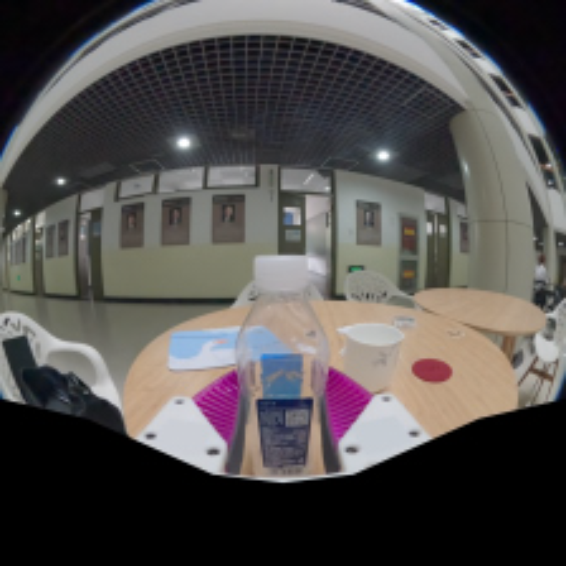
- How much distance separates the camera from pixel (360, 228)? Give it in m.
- approx. 4.15 m
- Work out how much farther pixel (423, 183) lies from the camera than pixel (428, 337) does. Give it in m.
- approx. 3.33 m
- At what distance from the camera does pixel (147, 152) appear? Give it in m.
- approx. 2.34 m
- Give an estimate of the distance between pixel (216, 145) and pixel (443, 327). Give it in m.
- approx. 3.27 m
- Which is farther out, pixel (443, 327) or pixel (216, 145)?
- pixel (216, 145)
